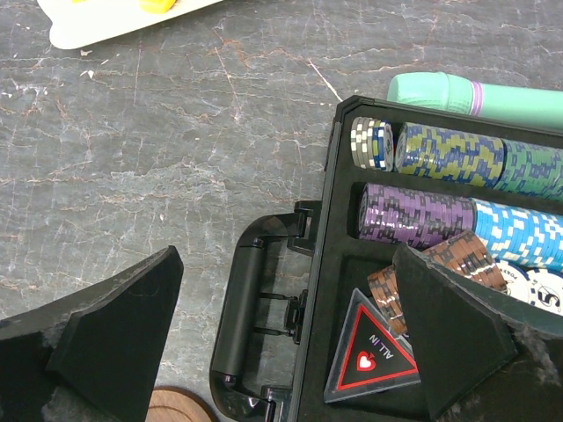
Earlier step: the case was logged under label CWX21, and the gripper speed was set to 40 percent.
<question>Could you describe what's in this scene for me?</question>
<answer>An open black case with a handle sits on a grey, veined stone-like surface, holding rows of colored poker chips and a black triangular piece with a red border and a heart. Two dark gripper fingers reach in from the bottom of the view. A mint green cylindrical object lies beside the case, with part of a white item at the top and a round brown object at the bottom edge.</answer>
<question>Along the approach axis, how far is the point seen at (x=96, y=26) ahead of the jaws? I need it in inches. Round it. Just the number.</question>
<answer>11</answer>
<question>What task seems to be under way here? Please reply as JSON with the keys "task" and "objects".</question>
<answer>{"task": "apparently handling poker chips in or around an open case", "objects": ["poker chips", "black case", "triangular all-in marker"]}</answer>
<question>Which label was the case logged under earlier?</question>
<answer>Label CWX21</answer>
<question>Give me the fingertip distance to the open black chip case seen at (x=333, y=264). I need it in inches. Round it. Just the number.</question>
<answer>4</answer>
